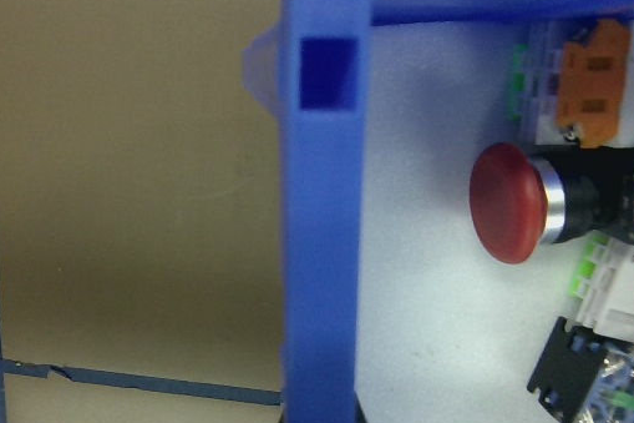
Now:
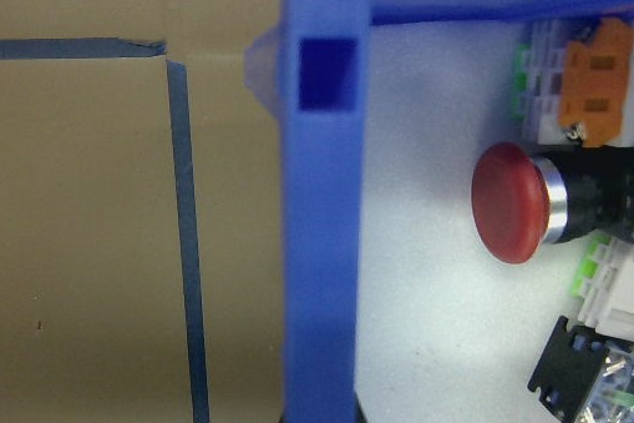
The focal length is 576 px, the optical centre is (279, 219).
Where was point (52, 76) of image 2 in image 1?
out of view
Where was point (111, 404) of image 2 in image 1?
out of view
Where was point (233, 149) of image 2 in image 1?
[21, 63]
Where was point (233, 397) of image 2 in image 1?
[23, 316]
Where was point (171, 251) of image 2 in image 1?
out of view
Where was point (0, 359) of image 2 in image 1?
out of view
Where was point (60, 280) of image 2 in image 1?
out of view
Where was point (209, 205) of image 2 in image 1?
out of view
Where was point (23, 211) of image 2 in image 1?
out of view
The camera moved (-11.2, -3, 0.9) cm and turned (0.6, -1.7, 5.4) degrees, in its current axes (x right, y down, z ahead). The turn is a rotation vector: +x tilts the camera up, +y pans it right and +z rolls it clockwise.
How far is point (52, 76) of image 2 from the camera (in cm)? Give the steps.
Match in image 1: out of view, so can't triangulate
Depth by eye ~ 30.4 cm
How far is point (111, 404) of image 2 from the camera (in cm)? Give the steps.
Match in image 1: out of view, so can't triangulate
Depth by eye ~ 35.6 cm
